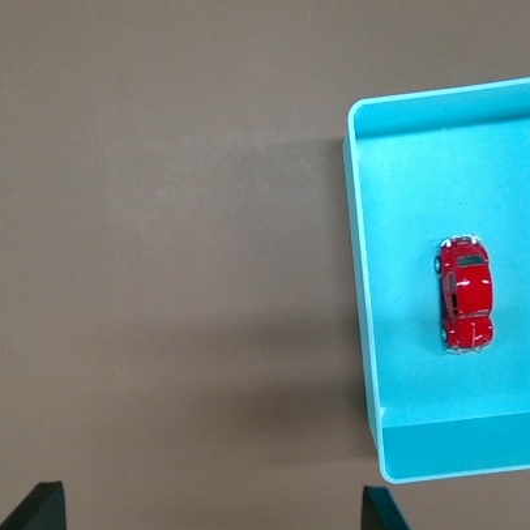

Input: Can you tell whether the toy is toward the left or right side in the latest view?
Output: right
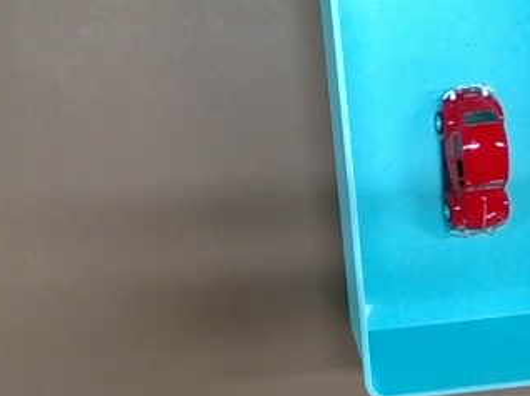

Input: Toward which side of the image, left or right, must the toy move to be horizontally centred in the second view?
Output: left
